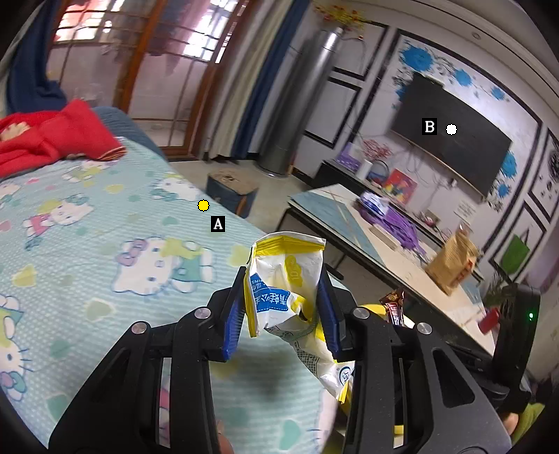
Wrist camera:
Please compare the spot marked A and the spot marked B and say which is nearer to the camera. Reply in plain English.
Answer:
Going with the spot marked A.
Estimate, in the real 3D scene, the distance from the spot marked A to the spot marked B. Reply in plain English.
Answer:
My estimate is 2.27 metres.
